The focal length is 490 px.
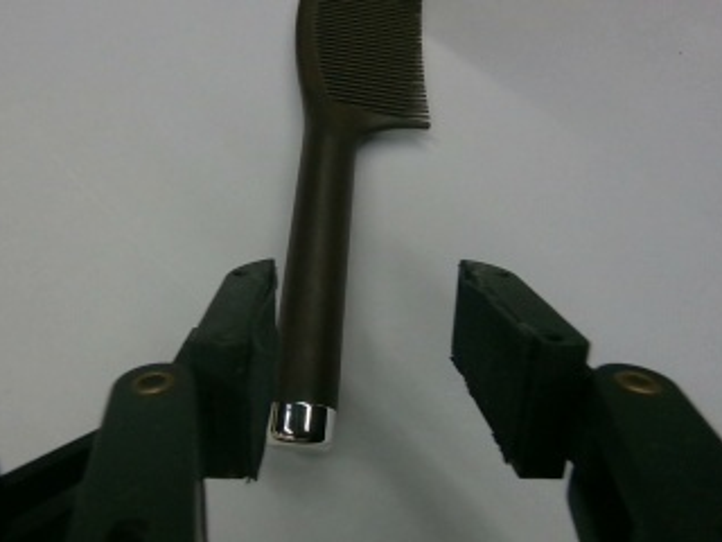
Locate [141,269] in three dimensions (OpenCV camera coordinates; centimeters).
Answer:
(-7.1, 0.0, 15.2)

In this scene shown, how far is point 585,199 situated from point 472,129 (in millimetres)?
47

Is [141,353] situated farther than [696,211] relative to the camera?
No

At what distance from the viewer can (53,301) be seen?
0.145 meters

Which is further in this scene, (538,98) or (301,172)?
(538,98)

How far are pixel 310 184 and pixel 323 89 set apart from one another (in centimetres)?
4.2

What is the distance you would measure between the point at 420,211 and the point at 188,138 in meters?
0.087

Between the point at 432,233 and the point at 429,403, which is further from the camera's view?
the point at 432,233

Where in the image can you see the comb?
(330,215)

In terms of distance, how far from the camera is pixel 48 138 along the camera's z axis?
0.168 metres

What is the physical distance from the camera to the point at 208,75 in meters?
0.186

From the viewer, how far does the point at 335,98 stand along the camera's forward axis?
0.172 meters

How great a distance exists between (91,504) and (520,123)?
18.4 centimetres

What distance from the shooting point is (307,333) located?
132mm

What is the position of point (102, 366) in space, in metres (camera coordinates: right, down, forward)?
(-0.077, 0.028, 0.139)

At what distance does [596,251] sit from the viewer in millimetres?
170

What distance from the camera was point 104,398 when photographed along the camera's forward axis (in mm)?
136

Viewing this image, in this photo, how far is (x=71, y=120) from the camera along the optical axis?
0.565ft
